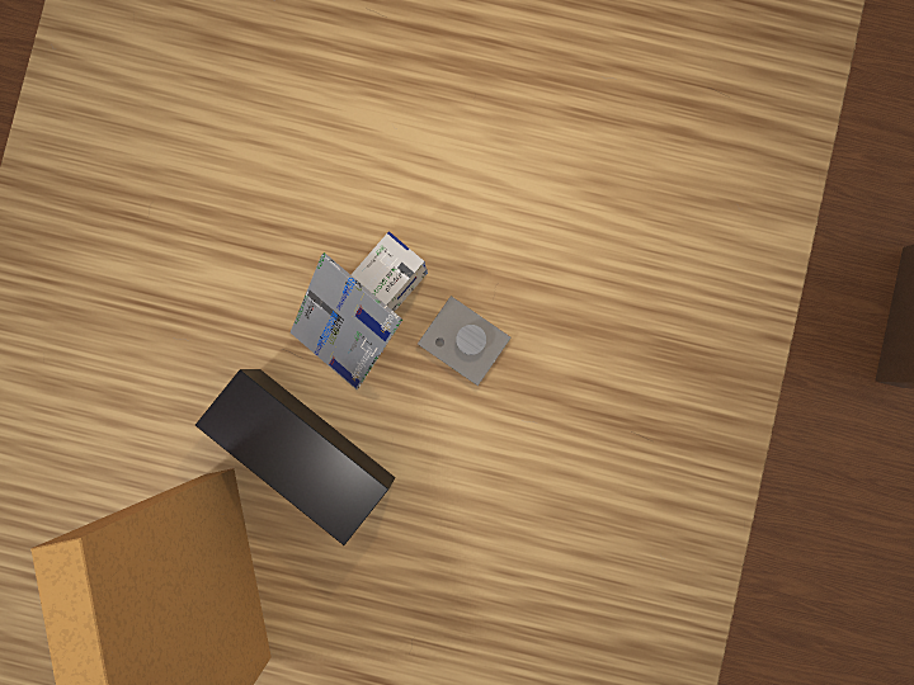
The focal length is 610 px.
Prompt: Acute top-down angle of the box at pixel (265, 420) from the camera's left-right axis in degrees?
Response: 38

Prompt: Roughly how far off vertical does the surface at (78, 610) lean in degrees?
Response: 90

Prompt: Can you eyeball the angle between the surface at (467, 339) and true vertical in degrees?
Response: 90

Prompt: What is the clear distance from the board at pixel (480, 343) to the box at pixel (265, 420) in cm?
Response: 11

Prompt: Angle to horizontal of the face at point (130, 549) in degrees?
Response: 90

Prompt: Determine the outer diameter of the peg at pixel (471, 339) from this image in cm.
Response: 3

